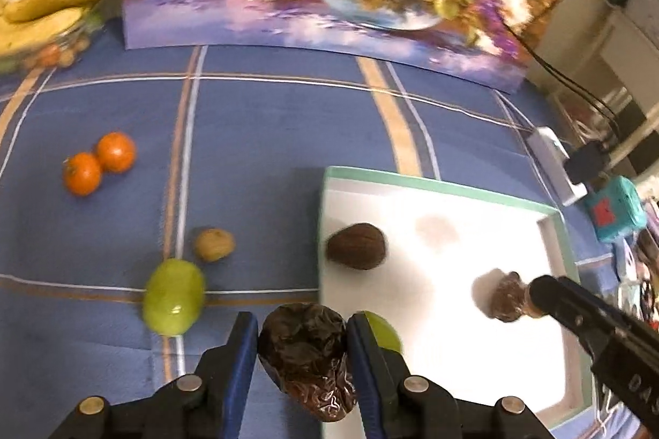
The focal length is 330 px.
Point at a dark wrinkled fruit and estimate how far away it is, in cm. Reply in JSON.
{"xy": [359, 247], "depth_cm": 22.9}
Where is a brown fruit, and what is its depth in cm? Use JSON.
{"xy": [213, 242], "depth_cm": 21.9}
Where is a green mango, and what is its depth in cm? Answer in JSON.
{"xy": [174, 288], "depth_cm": 18.7}
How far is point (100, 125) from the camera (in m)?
0.261
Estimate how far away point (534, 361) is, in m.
0.240
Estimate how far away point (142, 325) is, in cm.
20.3
